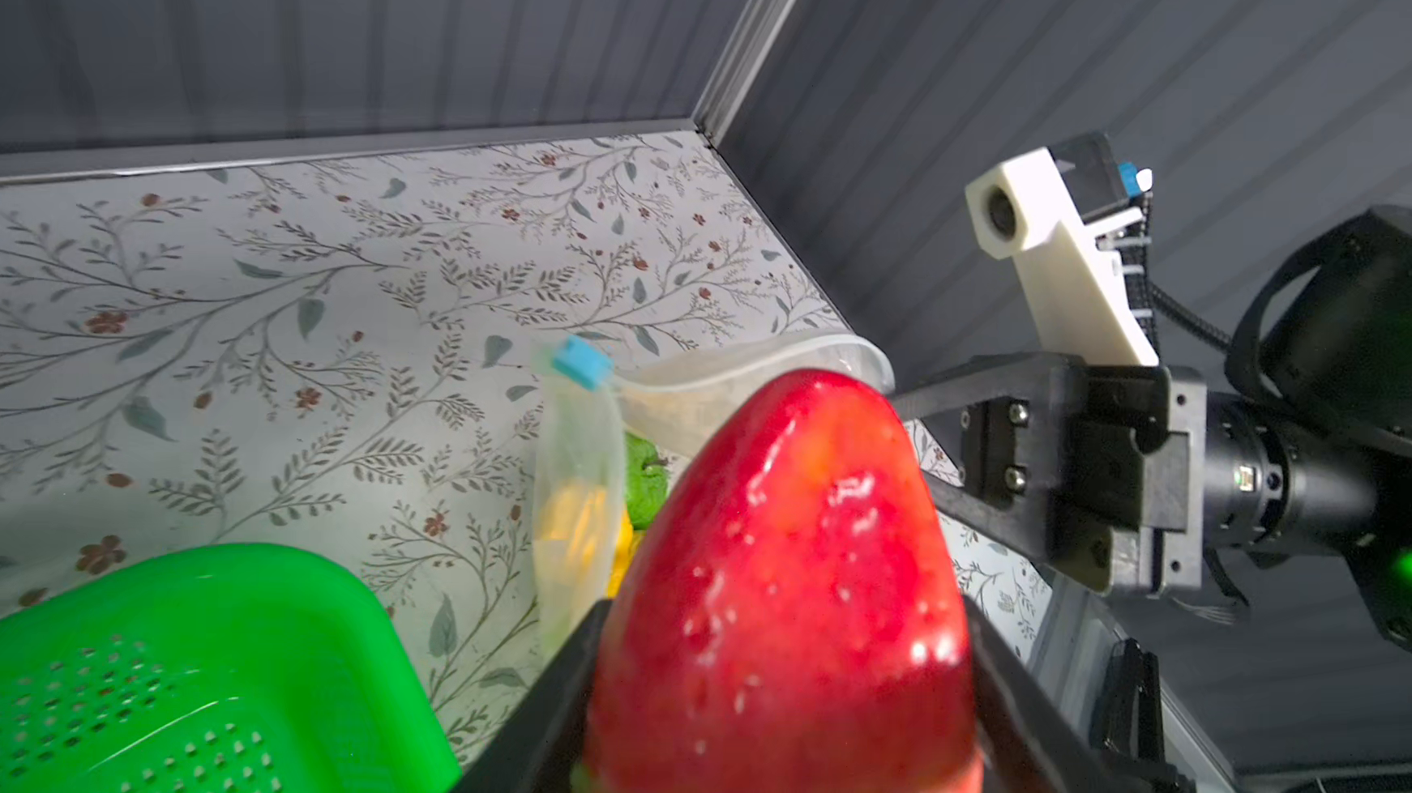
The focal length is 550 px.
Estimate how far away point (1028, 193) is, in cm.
19.8
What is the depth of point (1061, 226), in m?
0.199
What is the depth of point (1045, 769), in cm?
6.0
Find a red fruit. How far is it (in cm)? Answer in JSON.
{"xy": [785, 675], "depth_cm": 7.1}
